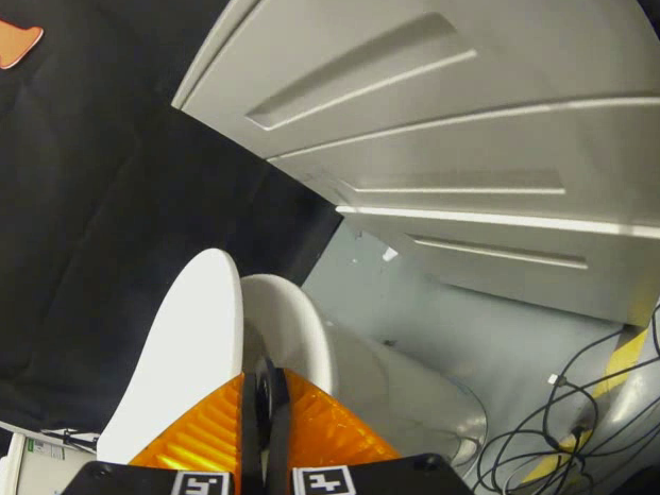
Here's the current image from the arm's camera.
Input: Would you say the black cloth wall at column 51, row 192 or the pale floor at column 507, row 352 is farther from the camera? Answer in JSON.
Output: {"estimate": "black cloth wall"}
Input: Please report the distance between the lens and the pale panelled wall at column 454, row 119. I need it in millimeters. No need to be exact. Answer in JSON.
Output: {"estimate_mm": 180}
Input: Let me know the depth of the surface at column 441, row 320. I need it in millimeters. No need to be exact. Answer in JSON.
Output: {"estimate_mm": 783}
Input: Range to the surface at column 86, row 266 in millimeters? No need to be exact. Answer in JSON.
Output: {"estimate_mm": 876}
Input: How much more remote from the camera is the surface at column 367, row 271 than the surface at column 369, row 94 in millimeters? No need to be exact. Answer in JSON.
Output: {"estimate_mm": 906}
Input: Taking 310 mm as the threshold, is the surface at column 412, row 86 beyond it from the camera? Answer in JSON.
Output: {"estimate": false}
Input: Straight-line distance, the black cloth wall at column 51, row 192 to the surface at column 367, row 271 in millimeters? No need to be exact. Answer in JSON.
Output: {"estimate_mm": 1023}
